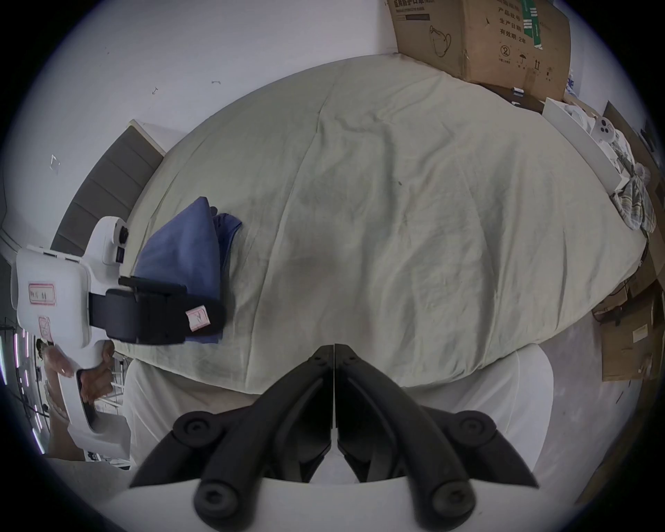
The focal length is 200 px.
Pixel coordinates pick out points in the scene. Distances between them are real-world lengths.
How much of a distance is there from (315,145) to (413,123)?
16.1 centimetres

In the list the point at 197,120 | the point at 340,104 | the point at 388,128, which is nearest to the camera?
the point at 388,128

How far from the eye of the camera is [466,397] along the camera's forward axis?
11.3 cm

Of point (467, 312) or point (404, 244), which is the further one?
point (404, 244)

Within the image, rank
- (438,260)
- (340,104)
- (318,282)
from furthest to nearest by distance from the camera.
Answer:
1. (340,104)
2. (318,282)
3. (438,260)

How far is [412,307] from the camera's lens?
5.93 inches

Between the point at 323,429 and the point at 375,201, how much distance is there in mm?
199

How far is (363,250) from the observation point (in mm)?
181

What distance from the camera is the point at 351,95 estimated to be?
33.1 centimetres

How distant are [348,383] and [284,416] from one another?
32mm

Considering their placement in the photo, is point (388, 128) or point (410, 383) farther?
point (388, 128)

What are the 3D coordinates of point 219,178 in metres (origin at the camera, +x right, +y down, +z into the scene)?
(-0.222, -0.173, 0.324)

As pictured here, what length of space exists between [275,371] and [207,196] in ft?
1.080

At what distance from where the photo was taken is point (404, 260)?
16.6 cm

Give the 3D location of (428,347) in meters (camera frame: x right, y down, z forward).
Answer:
(0.076, 0.064, 0.136)

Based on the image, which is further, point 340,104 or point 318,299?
point 340,104

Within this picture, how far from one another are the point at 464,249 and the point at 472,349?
0.289 feet

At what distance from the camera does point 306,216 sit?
21.6 centimetres

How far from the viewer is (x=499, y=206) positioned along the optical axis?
6.09 inches

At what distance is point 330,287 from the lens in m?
0.177

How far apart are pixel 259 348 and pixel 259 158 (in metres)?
0.310

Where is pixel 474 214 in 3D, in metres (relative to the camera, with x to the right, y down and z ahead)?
(0.144, -0.053, 0.161)

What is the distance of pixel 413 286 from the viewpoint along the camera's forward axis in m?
0.156
